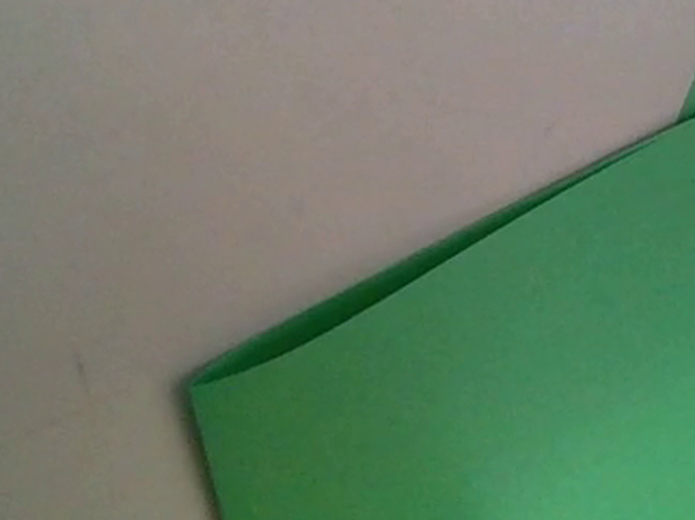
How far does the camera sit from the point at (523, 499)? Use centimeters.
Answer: I'd say 9.2 centimeters.
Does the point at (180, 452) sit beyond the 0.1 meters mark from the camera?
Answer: No.
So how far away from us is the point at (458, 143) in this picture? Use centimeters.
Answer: I'd estimate 7.8 centimeters.
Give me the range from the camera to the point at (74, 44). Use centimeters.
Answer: That's 5.5 centimeters.
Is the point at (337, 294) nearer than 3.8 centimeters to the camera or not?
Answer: No.
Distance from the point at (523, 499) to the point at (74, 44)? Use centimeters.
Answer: Roughly 6.5 centimeters in a straight line.
